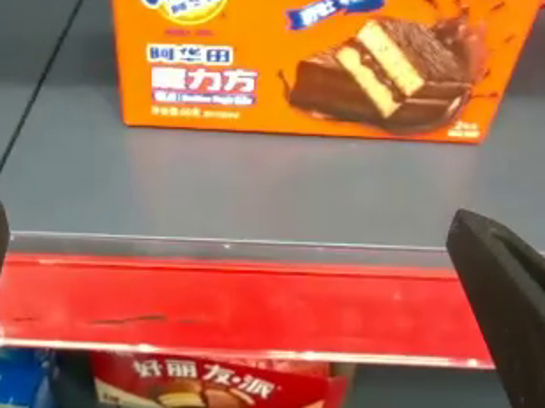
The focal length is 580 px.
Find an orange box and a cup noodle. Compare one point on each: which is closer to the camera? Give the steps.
Orange box: pixel (337, 29), depth ≈ 25.3 cm
Cup noodle: pixel (184, 385), depth ≈ 57.7 cm
Depths: 25.3 < 57.7
Closer: orange box
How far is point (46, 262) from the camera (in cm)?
23.2
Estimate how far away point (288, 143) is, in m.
0.287
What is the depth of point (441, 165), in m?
0.272
